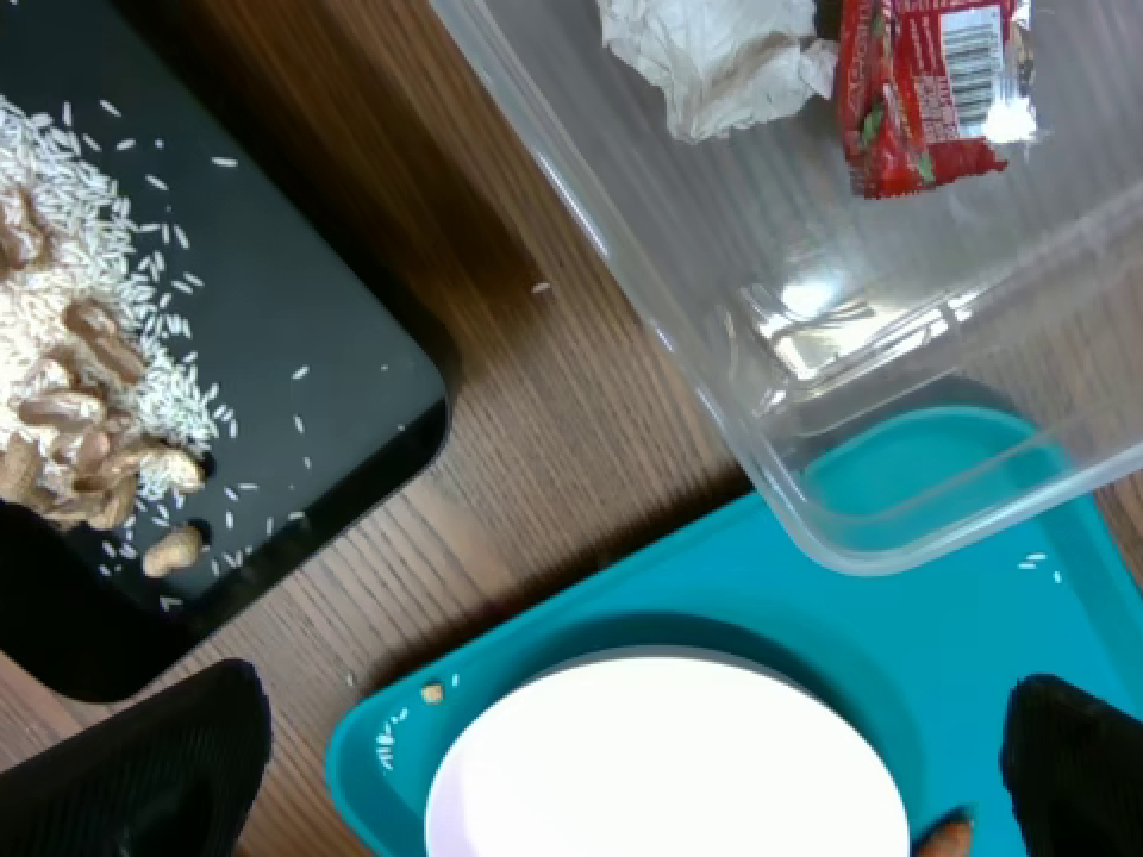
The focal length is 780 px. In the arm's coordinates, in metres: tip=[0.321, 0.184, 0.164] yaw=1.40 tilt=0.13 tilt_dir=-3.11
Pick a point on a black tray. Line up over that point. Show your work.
Black tray: at (94, 629)
Where the gripper would land: (649, 363)
Gap right in the image ~ -0.202 m
Gap up in the image ~ -0.100 m
Image right, in the arm's axes = (cos(yaw), sin(yaw)) = (cos(1.40), sin(1.40)) = (0.170, 0.985)
Image up, in the arm's axes = (-sin(yaw), cos(yaw)) = (-0.985, 0.170)
Move = gap right * image right + gap up * image up = -0.202 * (0.170, 0.985) + (-0.100) * (-0.985, 0.170) = (0.064, -0.216) m
New position = tip + move = (0.321, 0.184) + (0.064, -0.216) = (0.385, -0.032) m
Length of the move = sqrt(0.064**2 + (-0.216)**2) = 0.225 m
Lined up before the move (within 0.02 m)? 0.225 >= 0.02, so no
